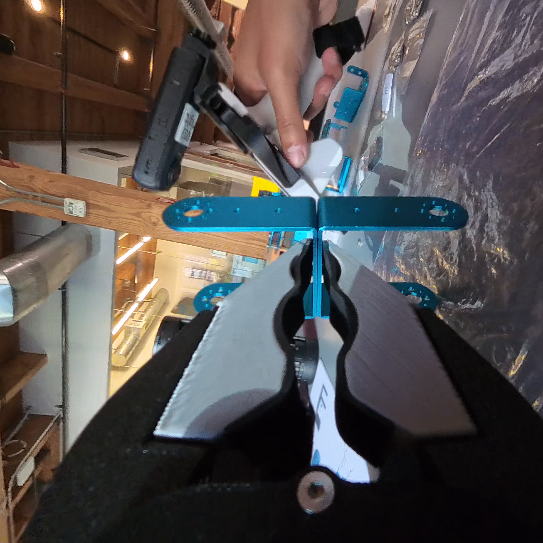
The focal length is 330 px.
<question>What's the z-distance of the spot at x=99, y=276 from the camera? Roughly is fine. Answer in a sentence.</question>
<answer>The camera is separated from the spot at x=99, y=276 by 4.56 m.</answer>
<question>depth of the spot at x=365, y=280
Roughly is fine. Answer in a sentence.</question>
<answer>From the viewpoint of this photo, the spot at x=365, y=280 is 0.10 m away.</answer>
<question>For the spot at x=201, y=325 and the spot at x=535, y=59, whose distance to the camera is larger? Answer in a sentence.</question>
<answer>Of the spot at x=201, y=325 and the spot at x=535, y=59, the one with the larger depth is the spot at x=535, y=59.</answer>
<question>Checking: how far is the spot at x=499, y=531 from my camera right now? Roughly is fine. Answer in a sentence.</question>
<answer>The spot at x=499, y=531 lies at roughly 0.04 m from the camera.</answer>
